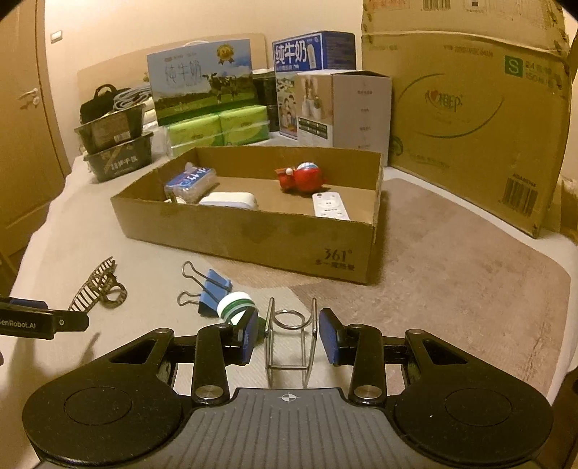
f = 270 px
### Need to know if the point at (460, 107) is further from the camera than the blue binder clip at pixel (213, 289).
yep

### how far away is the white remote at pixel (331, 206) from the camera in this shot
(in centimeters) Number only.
33.8

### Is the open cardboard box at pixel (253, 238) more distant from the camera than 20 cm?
yep

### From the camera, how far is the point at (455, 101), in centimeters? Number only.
31.2

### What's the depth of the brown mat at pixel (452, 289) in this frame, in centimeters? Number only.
23.3

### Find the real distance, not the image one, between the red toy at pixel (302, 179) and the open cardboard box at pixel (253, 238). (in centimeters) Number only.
15.9

